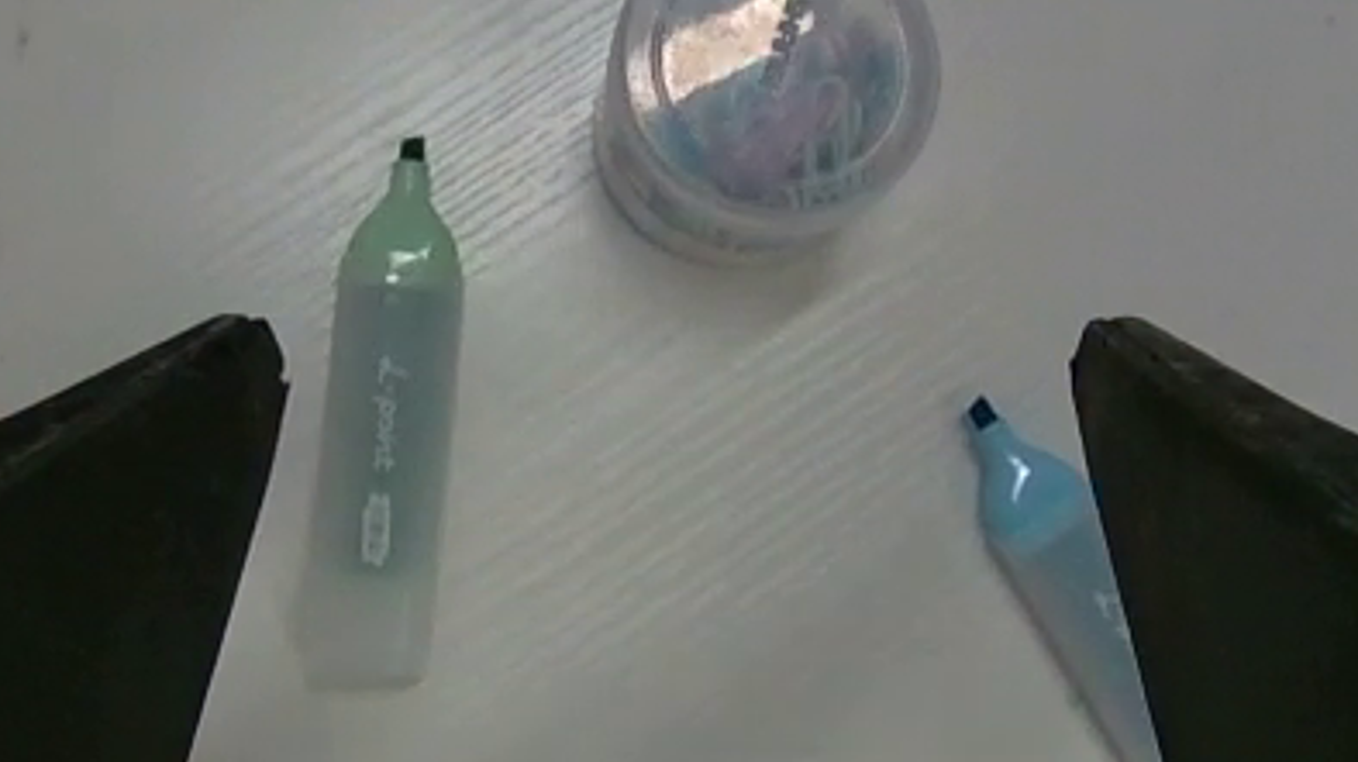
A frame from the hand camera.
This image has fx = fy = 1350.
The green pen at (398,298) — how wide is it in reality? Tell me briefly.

Best guess: 23 millimetres.

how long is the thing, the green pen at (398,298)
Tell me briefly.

102 millimetres end to end.

